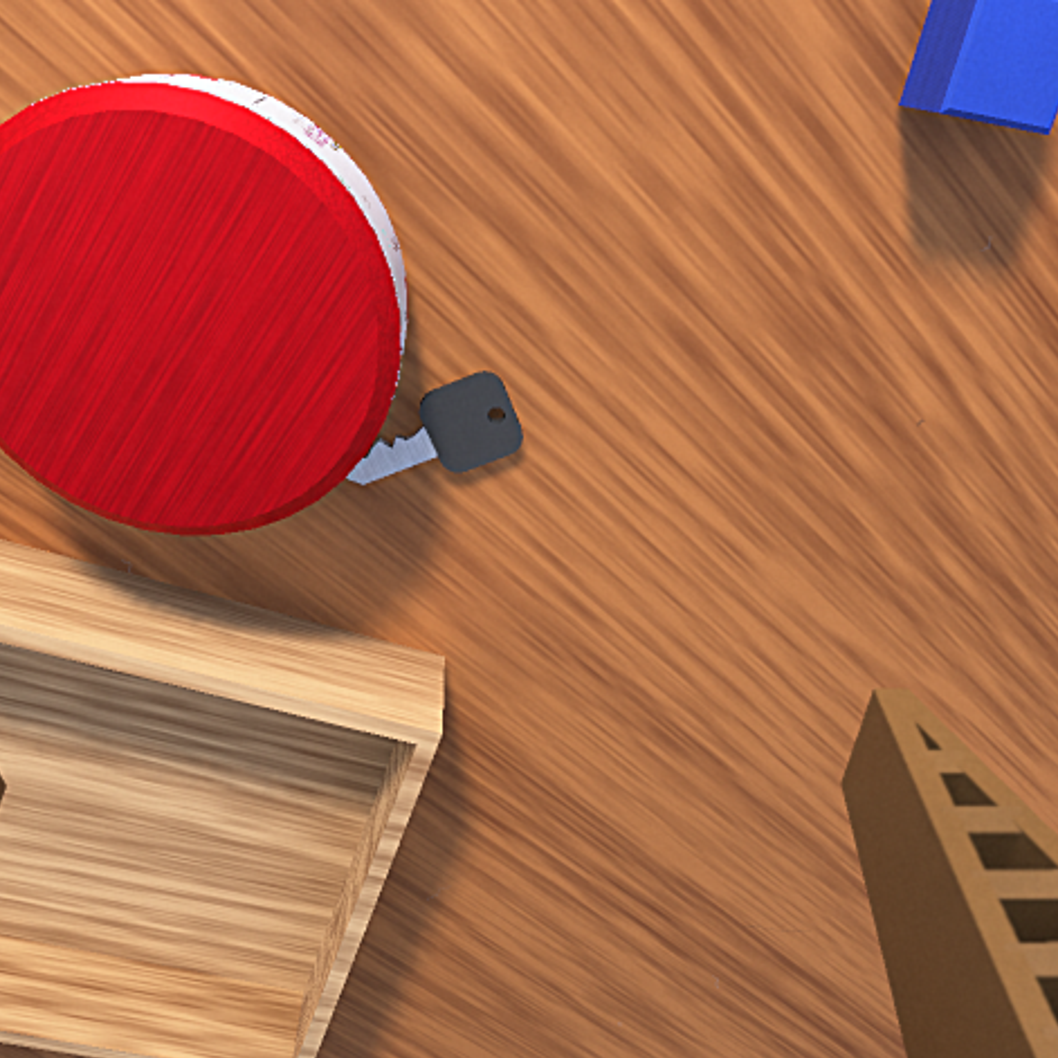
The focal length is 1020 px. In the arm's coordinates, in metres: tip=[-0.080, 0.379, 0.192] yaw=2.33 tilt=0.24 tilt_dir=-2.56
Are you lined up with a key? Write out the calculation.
Key: pixel (450, 430)
Where the gripper would land: (442, 379)
Gap right in the image ~ 0.002 m
Gap up in the image ~ -0.011 m
Image right, in the arm's axes = (cos(yaw), sin(yaw)) = (cos(2.33), sin(2.33)) = (-0.688, 0.725)
Image up, in the arm's axes = (-sin(yaw), cos(yaw)) = (-0.725, -0.688)
Move = gap right * image right + gap up * image up = 0.002 * (-0.688, 0.725) + (-0.011) * (-0.725, -0.688) = (0.007, 0.009) m
Goal = tip + move = (-0.080, 0.379) + (0.007, 0.009) = (-0.073, 0.388) m
Length of the move = sqrt(0.007**2 + 0.009**2) = 0.011 m
Lined up (within 0.02 m)? 0.011 < 0.02, so yes
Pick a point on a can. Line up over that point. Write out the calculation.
Can: pixel (171, 302)
Where the gripper would land: (442, 379)
Gap right in the image ~ -0.047 m
Gap up in the image ~ 0.026 m
Image right, in the arm's axes = (cos(yaw), sin(yaw)) = (cos(2.33), sin(2.33)) = (-0.688, 0.725)
Image up, in the arm's axes = (-sin(yaw), cos(yaw)) = (-0.725, -0.688)
Move = gap right * image right + gap up * image up = -0.047 * (-0.688, 0.725) + 0.026 * (-0.725, -0.688) = (0.013, -0.052) m
Goal = tip + move = (-0.080, 0.379) + (0.013, -0.052) = (-0.067, 0.327) m
Length of the move = sqrt(0.013**2 + (-0.052)**2) = 0.054 m
Lined up before moving (within 0.02 m)? 0.054 >= 0.02, so no
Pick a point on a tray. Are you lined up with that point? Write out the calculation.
Tray: pixel (129, 791)
Where the gripper would land: (442, 379)
Gap right in the image ~ -0.086 m
Gap up in the image ~ -0.113 m
Image right, in the arm's axes = (cos(yaw), sin(yaw)) = (cos(2.33), sin(2.33)) = (-0.688, 0.725)
Image up, in the arm's axes = (-sin(yaw), cos(yaw)) = (-0.725, -0.688)
Move = gap right * image right + gap up * image up = -0.086 * (-0.688, 0.725) + (-0.113) * (-0.725, -0.688) = (0.141, 0.015) m
Goal = tip + move = (-0.080, 0.379) + (0.141, 0.015) = (0.061, 0.394) m
Length of the move = sqrt(0.141**2 + 0.015**2) = 0.142 m
Lined up (within 0.02 m)? 0.142 >= 0.02, so no
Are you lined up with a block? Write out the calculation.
Block: pixel (998, 59)
Where the gripper would land: (442, 379)
Gap right in the image ~ 0.103 m
Gap up in the image ~ 0.066 m
Image right, in the arm's axes = (cos(yaw), sin(yaw)) = (cos(2.33), sin(2.33)) = (-0.688, 0.725)
Image up, in the arm's axes = (-sin(yaw), cos(yaw)) = (-0.725, -0.688)
Move = gap right * image right + gap up * image up = 0.103 * (-0.688, 0.725) + 0.066 * (-0.725, -0.688) = (-0.119, 0.029) m
Goal = tip + move = (-0.080, 0.379) + (-0.119, 0.029) = (-0.199, 0.408) m
Length of the move = sqrt((-0.119)**2 + 0.029**2) = 0.122 m
Lined up (within 0.02 m)? 0.122 >= 0.02, so no
